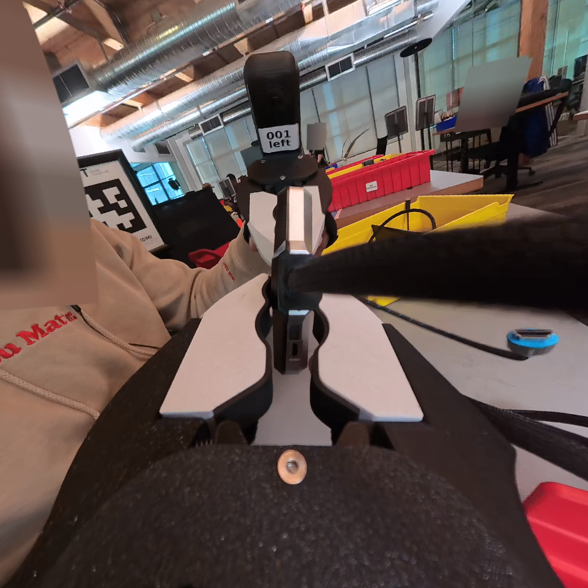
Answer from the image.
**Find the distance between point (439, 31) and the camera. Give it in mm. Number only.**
4549

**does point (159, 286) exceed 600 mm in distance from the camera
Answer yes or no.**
no

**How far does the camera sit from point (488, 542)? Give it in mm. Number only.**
41

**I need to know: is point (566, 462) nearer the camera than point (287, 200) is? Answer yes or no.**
no

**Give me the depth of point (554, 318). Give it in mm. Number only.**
298

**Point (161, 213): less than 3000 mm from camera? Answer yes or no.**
yes

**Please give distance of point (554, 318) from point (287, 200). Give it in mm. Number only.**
375

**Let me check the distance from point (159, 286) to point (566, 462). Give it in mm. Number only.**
498

